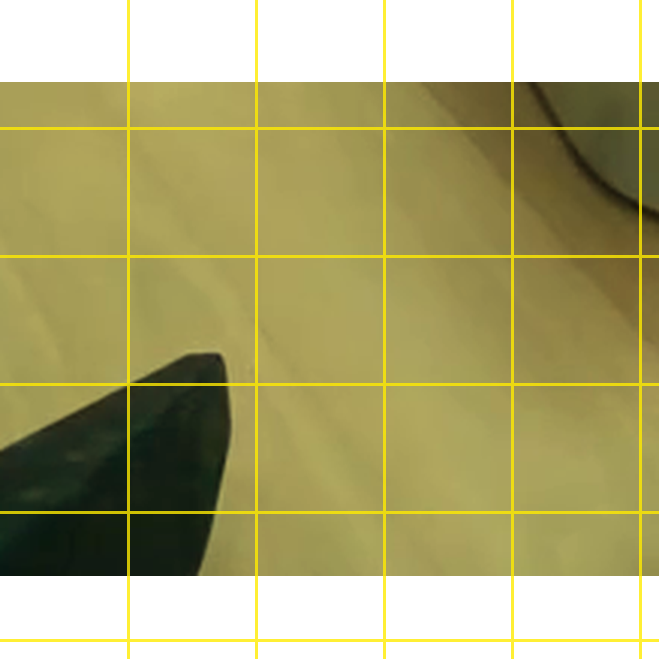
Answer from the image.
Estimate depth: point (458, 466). Point (458, 466) sits about 139 mm away.
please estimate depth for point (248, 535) About 135 mm.
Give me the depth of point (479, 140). Looks like 162 mm.
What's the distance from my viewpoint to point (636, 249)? Somewhere near 154 mm.
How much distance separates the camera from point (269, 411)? It's roughly 142 mm from the lens.
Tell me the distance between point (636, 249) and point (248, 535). Looks like 74 mm.
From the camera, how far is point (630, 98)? The camera is 138 mm from point (630, 98).
